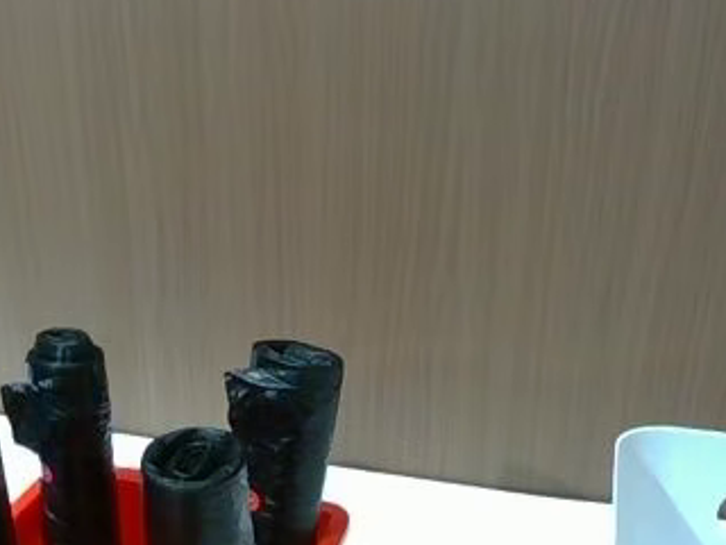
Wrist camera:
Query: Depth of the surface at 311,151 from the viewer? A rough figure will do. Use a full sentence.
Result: From the lens, the surface at 311,151 is about 58cm away.
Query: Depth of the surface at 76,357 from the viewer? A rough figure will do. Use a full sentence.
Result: From the lens, the surface at 76,357 is about 43cm away.
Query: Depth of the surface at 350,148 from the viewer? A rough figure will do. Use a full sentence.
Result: From the lens, the surface at 350,148 is about 58cm away.
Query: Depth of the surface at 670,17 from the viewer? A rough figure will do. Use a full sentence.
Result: From the lens, the surface at 670,17 is about 52cm away.
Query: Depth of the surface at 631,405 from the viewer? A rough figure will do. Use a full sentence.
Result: From the lens, the surface at 631,405 is about 59cm away.
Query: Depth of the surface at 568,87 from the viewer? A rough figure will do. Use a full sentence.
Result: From the lens, the surface at 568,87 is about 54cm away.
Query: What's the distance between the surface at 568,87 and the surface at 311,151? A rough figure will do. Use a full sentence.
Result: The distance of the surface at 568,87 from the surface at 311,151 is about 16cm.
